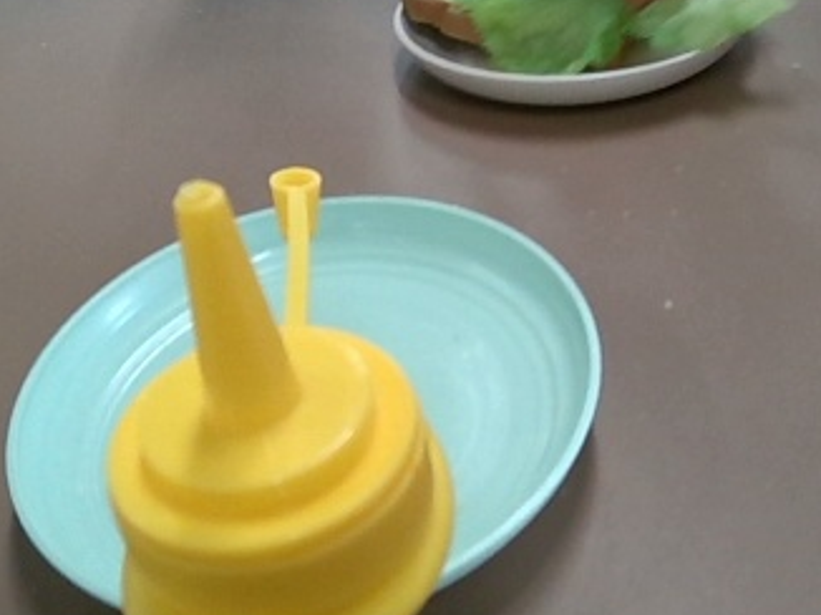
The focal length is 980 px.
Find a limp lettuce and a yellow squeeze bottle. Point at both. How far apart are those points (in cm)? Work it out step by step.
Limp lettuce: pixel (547, 11), depth ≈ 50.1 cm
Yellow squeeze bottle: pixel (278, 472), depth ≈ 10.2 cm
Offset in the image plane ≈ 17.3 cm
Depth offset = 50.1 - 10.2 = 39.9 cm
Total distance = sqrt(offset in the image plane^2 + depth offset^2) = sqrt(17.3^2 + 39.9^2) = 43.5 cm
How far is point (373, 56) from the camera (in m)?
0.579
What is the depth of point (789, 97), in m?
0.477
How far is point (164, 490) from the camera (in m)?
0.104
